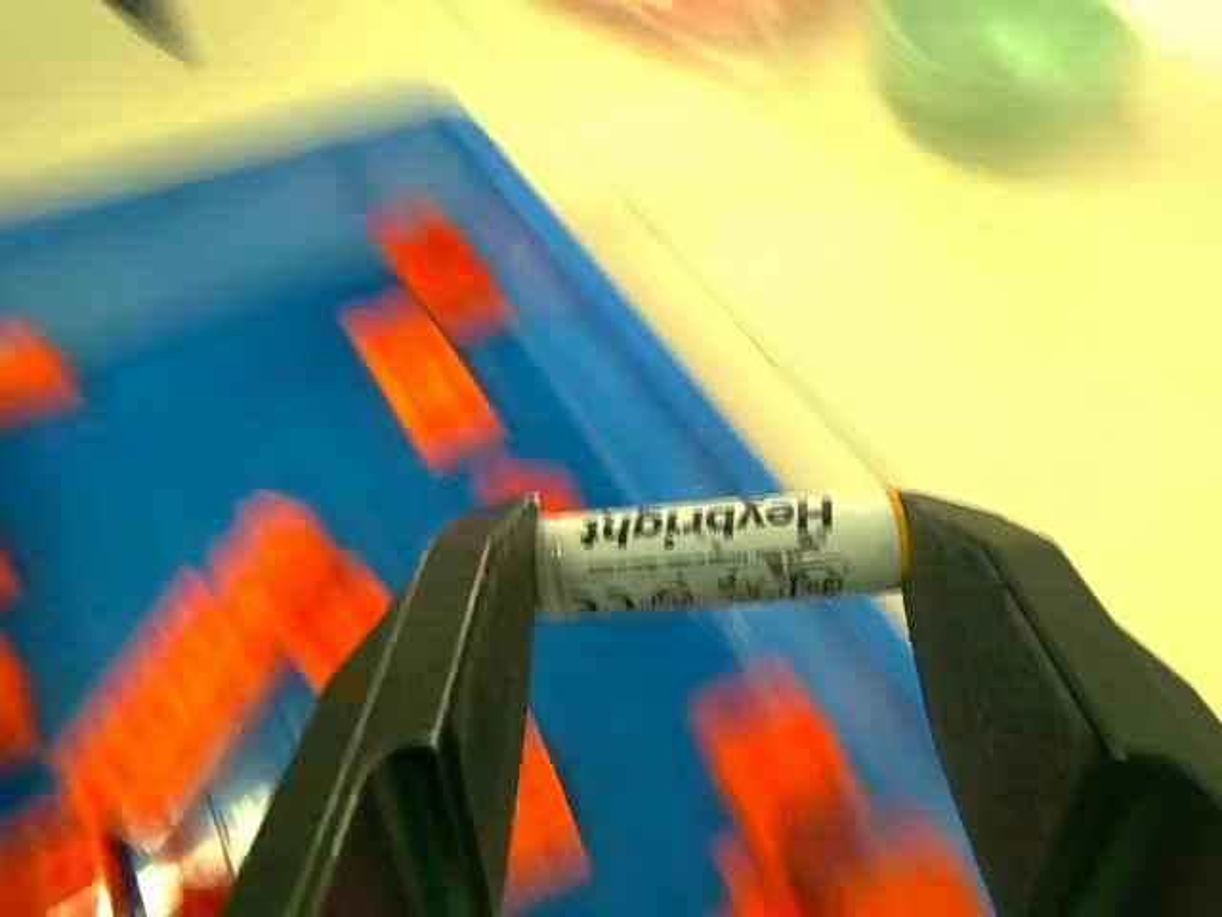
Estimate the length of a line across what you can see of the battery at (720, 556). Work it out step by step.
Actual size ≈ 1.3 cm
Opposite edges: (716, 499), (724, 602)
Apparent size = √((724 - 716)² + (602 - 499)²) = 103 px
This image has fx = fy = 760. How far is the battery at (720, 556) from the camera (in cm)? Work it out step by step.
Depth = focal length · actual size / apparent size = 760 · 1.3 / 103 = 9.6 cm
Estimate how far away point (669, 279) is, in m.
0.323
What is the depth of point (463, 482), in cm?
24.9
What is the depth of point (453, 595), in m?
0.071
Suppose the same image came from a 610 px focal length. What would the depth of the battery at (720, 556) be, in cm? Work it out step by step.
Depth = focal length · actual size / apparent size = 610 · 1.3 / 103 = 7.7 cm
